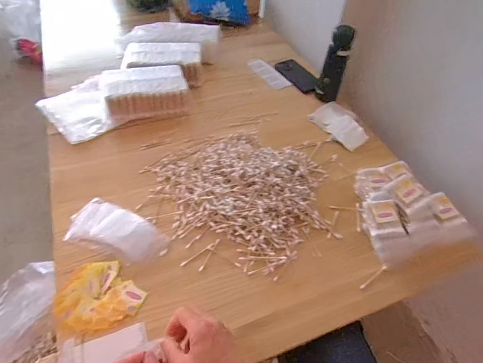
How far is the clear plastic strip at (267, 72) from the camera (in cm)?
93.8
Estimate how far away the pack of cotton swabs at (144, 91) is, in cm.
77.6
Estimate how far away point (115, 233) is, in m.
0.574
